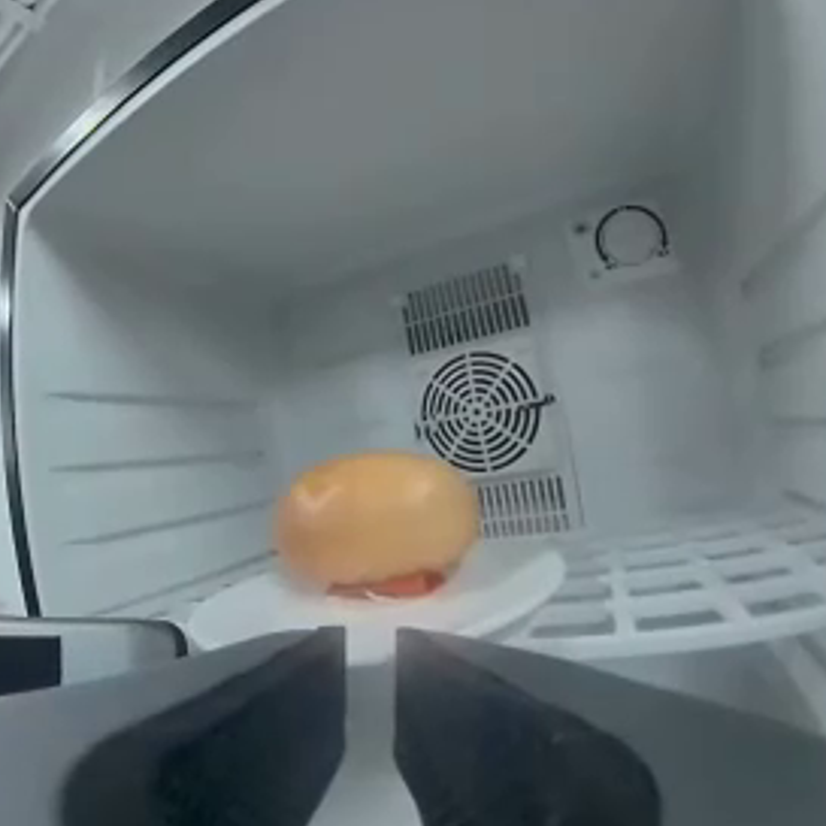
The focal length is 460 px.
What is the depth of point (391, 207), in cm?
28.0
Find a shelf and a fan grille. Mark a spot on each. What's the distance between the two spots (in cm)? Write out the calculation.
Shelf: at (721, 582), depth ≈ 13.7 cm
Fan grille: at (479, 409), depth ≈ 30.9 cm
Difference in the image plane ≈ 8.2 cm
Depth difference = 30.9 - 13.7 = 17.2 cm
Distance = √(difference in the image plane² + depth difference²) = √(8.2² + 17.2²) = 19.1 cm
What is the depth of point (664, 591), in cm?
14.6
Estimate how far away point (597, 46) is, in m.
0.159
